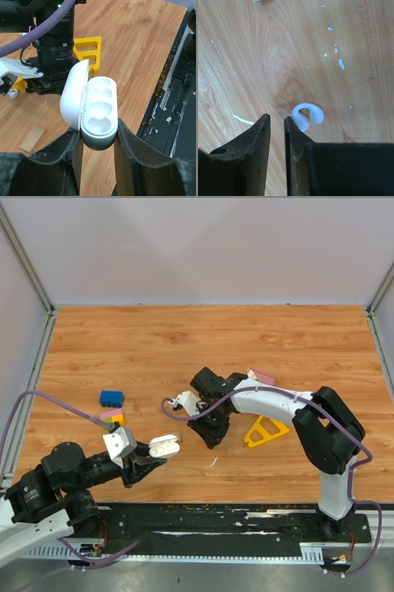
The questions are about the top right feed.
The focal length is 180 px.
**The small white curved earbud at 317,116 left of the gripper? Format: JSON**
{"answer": false}

